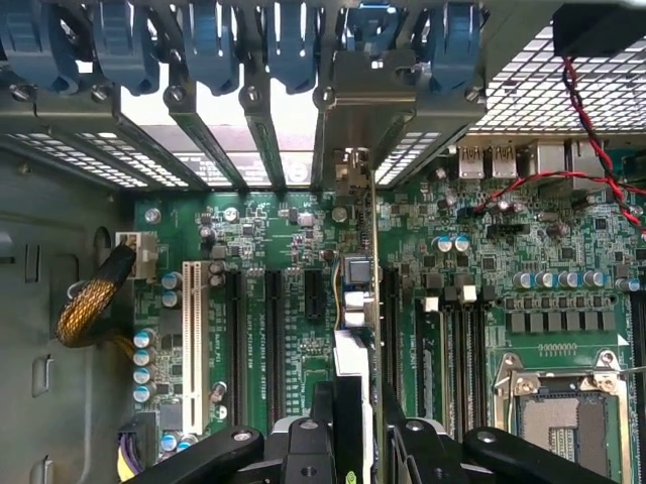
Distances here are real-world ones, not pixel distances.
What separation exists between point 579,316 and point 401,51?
0.19 meters

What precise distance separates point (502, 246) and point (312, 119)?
15.1 cm

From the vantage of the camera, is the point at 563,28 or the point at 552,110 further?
the point at 552,110

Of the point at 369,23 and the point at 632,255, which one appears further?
the point at 632,255

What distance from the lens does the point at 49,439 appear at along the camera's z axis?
0.501 feet

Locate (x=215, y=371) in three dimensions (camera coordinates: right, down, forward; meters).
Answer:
(-0.057, 0.066, 0.211)

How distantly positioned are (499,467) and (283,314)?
0.467ft

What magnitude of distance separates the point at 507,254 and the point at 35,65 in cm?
21.9

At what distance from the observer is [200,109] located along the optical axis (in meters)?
0.11

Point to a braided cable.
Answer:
[90,303]

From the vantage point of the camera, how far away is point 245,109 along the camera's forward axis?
4.32 inches

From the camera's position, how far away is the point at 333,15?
97 mm

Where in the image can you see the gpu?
(355, 291)

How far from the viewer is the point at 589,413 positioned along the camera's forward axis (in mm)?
217

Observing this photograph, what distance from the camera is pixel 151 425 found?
0.669 feet

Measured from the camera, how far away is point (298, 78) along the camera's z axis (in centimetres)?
10.1

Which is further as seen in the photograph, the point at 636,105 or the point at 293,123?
the point at 636,105

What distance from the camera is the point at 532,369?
218 mm

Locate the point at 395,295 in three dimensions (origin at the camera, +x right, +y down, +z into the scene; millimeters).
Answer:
(39, 26, 212)
